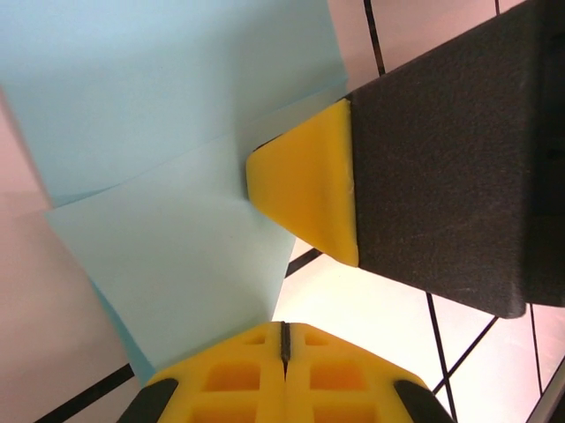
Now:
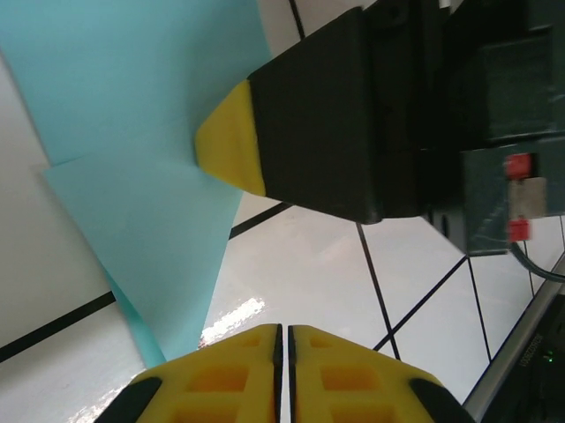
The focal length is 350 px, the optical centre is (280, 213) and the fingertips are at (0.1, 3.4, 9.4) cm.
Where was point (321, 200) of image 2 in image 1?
[441, 280]
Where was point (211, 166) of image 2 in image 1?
[270, 209]
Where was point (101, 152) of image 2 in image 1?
[120, 183]
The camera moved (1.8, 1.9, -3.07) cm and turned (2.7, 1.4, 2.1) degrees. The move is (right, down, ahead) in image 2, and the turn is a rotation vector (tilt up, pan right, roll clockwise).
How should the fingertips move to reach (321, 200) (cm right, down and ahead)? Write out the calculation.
In image 1: (441, 280)
Lens distortion: small
Corrected for the turn = (441, 280) rotated by (-2.7, -1.4, -2.1) degrees = (435, 291)
Disparity in x = 435 - 321 = 114 px
Pixels from centre = 435 - 280 = 155 px
Depth = (focal length · move right - pixels from centre · move ahead) / disparity = (350 · 1.8 - 155 · (-3.07)) / 114 = (630 - (-475.85)) / 114 = 1105.85 / 114 = 9.7 cm
Right of the camera = (x - centre x) · depth / focal length = (321 - 280) · 9.7 / 350 = 1.1 cm
Down from the camera = (y - centre y) · depth / focal length = (200 - 213) · 9.7 / 350 = -0.4 cm
Offset = (right, down, depth) - fingertips = (1.1, -0.4, 9.7) - (0.1, 3.4, 9.4) = (1.0, -3.8, 0.3) cm
Would closing now pinch that exact spot? no
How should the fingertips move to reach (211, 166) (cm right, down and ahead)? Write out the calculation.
In image 1: (270, 209)
Lens distortion: small
Corrected for the turn = (270, 209) rotated by (-2.7, -1.4, -2.1) degrees = (262, 226)
Disparity in y = 226 - 166 = 60 px
Pixels from centre = 226 - 213 = 13 px
Depth = (focal length · move down - pixels from centre · move ahead) / disparity = (350 · 1.9 - 13 · (-3.07)) / 60 = (665 - (-39.91)) / 60 = 704.91 / 60 = 11.7 cm
Right of the camera = (x - centre x) · depth / focal length = (211 - 280) · 11.7 / 350 = -2.3 cm
Down from the camera = (y - centre y) · depth / focal length = (166 - 213) · 11.7 / 350 = -1.6 cm
Offset = (right, down, depth) - fingertips = (-2.3, -1.6, 11.7) - (0.1, 3.4, 9.4) = (-2.4, -5.0, 2.3) cm
Would closing now pinch that exact spot? no
